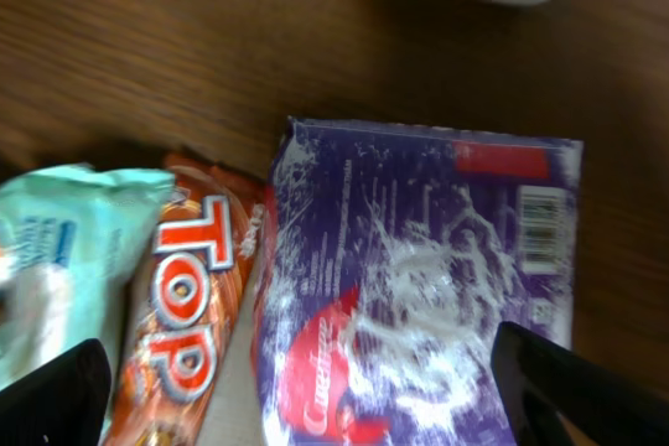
If I'm looking through this camera, how far away is the barcode near [543, 200]?
approx. 5.9 inches
The barcode near [543, 200] — real length?
approx. 1.3 inches
